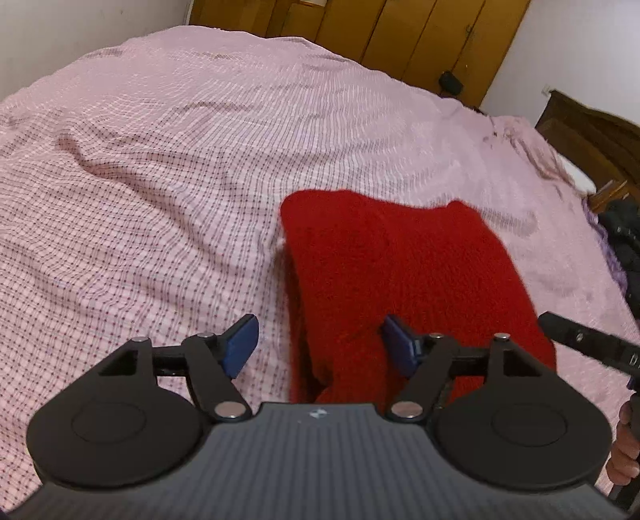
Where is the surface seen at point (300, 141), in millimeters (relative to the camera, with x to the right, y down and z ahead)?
(-29, -158, 404)

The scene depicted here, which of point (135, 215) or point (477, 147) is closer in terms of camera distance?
point (135, 215)

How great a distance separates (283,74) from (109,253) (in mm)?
637

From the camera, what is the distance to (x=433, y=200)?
1.290ft

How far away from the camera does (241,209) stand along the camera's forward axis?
28.0 centimetres

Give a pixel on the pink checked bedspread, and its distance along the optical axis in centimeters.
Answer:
(159, 192), 24.7 centimeters

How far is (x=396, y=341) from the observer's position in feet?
0.421

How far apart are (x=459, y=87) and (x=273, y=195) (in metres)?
2.788

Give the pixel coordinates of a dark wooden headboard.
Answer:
[591,135]

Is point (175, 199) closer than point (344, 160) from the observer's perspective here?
Yes

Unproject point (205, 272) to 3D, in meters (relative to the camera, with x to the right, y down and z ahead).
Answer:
(-0.089, 0.014, 0.222)

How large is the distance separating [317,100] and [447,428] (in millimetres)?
645

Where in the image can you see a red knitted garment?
(404, 275)

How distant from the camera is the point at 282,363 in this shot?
0.632 feet

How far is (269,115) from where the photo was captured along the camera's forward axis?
44.4 cm

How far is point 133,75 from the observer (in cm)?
43.3

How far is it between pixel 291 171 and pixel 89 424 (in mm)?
327

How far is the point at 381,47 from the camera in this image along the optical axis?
2.112 meters

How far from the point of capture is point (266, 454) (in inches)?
1.87

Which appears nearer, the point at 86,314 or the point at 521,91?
the point at 86,314
